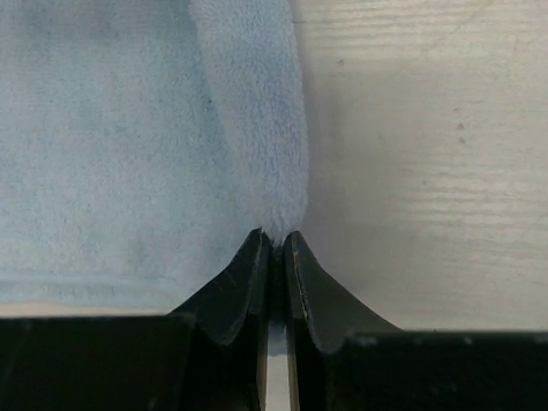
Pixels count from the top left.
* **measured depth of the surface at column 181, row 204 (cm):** 17.2
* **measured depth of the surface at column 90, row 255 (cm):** 18.5
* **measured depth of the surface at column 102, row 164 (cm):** 17.4
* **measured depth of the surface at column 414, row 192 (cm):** 15.6
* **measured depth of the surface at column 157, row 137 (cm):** 16.7
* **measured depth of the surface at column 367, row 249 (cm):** 16.6
